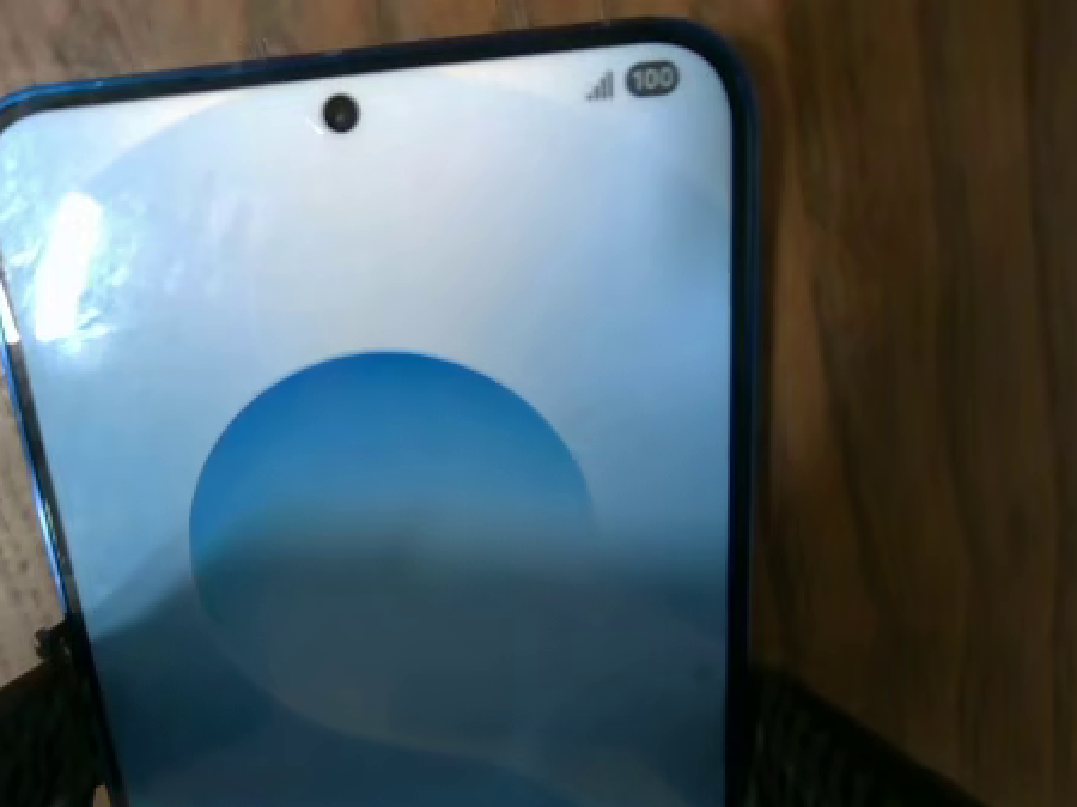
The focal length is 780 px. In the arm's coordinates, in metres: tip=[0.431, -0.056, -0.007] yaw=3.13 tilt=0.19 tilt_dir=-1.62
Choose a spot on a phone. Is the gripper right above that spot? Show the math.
Phone: at (367, 267)
Spot straight below the gripper: (417, 707)
Offset right in the image ≈ -0.006 m
Offset up in the image ≈ 0.052 m
Image right, in the arm's axes = (cos(yaw), sin(yaw)) = (cos(3.13), sin(3.13)) = (-1.000, 0.012)
Image up, in the arm's axes = (-sin(yaw), cos(yaw)) = (-0.012, -1.000)
Move = offset right × image right + offset up × image up = -0.006 × (-1.000, 0.012) + 0.052 × (-0.012, -1.000) = (0.005, -0.052) m
New position = tip + move = (0.431, -0.056) + (0.005, -0.052) = (0.436, -0.108) m
Length of the move = √(0.005² + (-0.052)²) = 0.052 m
Lined up (within 0.02 m)? 0.052 ≥ 0.02, so no
